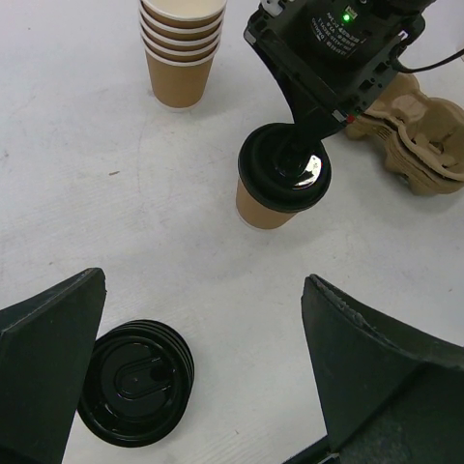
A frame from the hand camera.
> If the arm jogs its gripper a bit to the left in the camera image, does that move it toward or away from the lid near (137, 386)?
toward
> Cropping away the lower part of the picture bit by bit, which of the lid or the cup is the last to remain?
the cup
